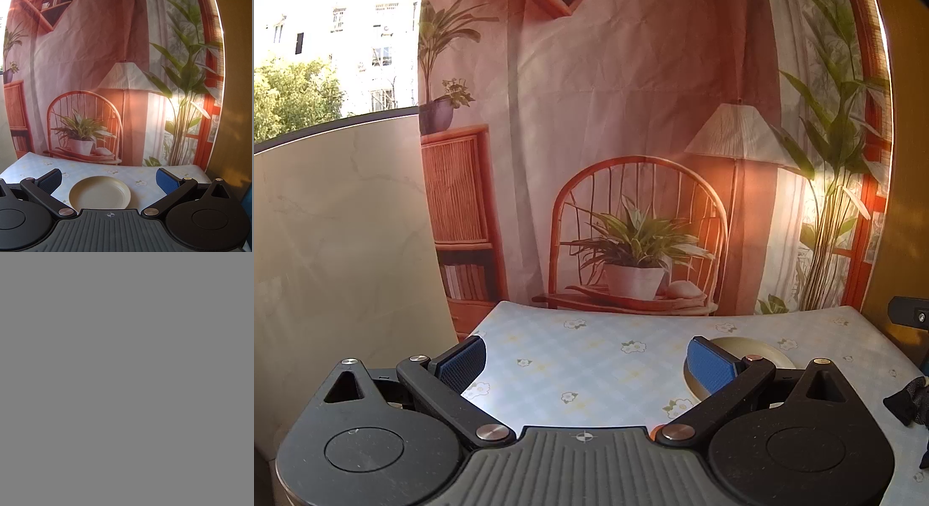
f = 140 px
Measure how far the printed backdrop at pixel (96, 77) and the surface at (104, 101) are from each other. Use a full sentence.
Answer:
Measured point to point, the printed backdrop at pixel (96, 77) and the surface at (104, 101) are 11.3 centimeters apart.
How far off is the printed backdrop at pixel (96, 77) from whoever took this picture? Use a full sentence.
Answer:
In camera coordinates, the printed backdrop at pixel (96, 77) has a depth of 61.4 centimeters.
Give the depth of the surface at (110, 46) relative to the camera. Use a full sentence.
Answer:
Along the camera's viewing axis, the surface at (110, 46) is 56.6 centimeters out.
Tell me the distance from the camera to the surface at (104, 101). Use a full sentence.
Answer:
The camera is separated from the surface at (104, 101) by 64.5 centimeters.
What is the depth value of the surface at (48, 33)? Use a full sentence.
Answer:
The surface at (48, 33) lies at roughly 54.2 centimeters from the camera.
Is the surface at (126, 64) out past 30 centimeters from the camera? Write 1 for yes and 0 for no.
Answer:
1
